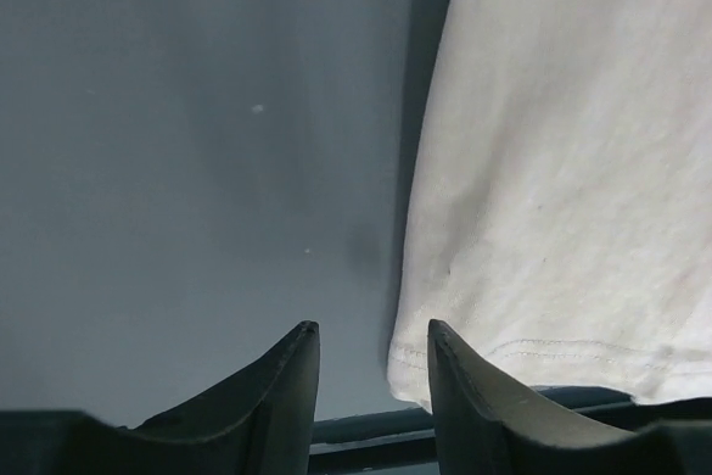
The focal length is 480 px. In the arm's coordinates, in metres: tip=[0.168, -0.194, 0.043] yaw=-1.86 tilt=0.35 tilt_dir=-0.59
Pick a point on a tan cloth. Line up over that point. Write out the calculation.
Tan cloth: at (579, 234)
Where the gripper would land: (362, 273)
Gap right in the image ~ 0.079 m
Gap up in the image ~ 0.015 m
Image right, in the arm's axes = (cos(yaw), sin(yaw)) = (cos(-1.86), sin(-1.86)) = (-0.285, -0.958)
Image up, in the arm's axes = (-sin(yaw), cos(yaw)) = (0.958, -0.285)
Move = gap right * image right + gap up * image up = 0.079 * (-0.285, -0.958) + 0.015 * (0.958, -0.285) = (-0.008, -0.080) m
Goal = tip + move = (0.168, -0.194) + (-0.008, -0.080) = (0.160, -0.274) m
Length of the move = sqrt((-0.008)**2 + (-0.080)**2) = 0.080 m
Lined up before moving (within 0.02 m)? 0.080 >= 0.02, so no
